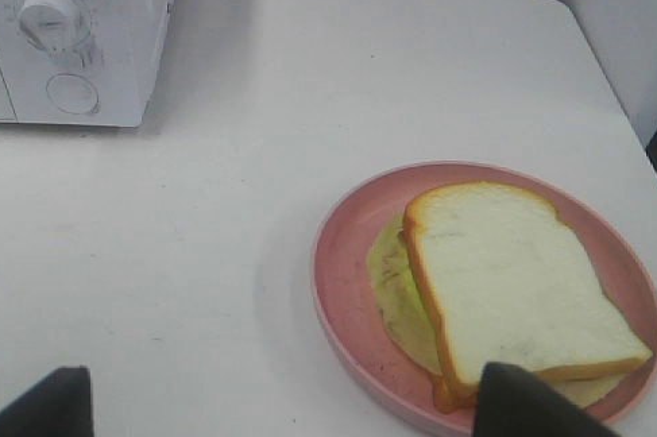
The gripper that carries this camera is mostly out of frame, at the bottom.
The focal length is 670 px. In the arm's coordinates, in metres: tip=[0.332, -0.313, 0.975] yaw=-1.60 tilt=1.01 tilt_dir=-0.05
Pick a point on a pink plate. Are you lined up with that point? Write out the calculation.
Pink plate: pixel (341, 306)
Going straight down, the gripper lands: below the image
Offset right in the image ≈ 0.052 m
Offset up in the image ≈ 0.172 m
Image right, in the arm's axes = (cos(yaw), sin(yaw)) = (cos(-1.60), sin(-1.60)) = (-0.029, -1.000)
Image up, in the arm's axes = (-sin(yaw), cos(yaw)) = (1.000, -0.029)
Move = offset right × image right + offset up × image up = 0.052 × (-0.029, -1.000) + 0.172 × (1.000, -0.029) = (0.170, -0.057) m
Goal = tip + move = (0.332, -0.313) + (0.170, -0.057) = (0.502, -0.370) m
Distance to move = √(0.170² + (-0.057)²) = 0.179 m
Lined up (within 0.02 m)? 0.179 ≥ 0.02, so no
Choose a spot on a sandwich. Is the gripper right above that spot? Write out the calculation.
Sandwich: pixel (514, 289)
Going straight down, the gripper lands: below the image
Offset right in the image ≈ 0.142 m
Offset up in the image ≈ 0.158 m
Image right, in the arm's axes = (cos(yaw), sin(yaw)) = (cos(-1.60), sin(-1.60)) = (-0.029, -1.000)
Image up, in the arm's axes = (-sin(yaw), cos(yaw)) = (1.000, -0.029)
Move = offset right × image right + offset up × image up = 0.142 × (-0.029, -1.000) + 0.158 × (1.000, -0.029) = (0.154, -0.147) m
Goal = tip + move = (0.332, -0.313) + (0.154, -0.147) = (0.486, -0.460) m
Distance to move = √(0.154² + (-0.147)²) = 0.213 m
Lined up (within 0.02 m)? 0.213 ≥ 0.02, so no
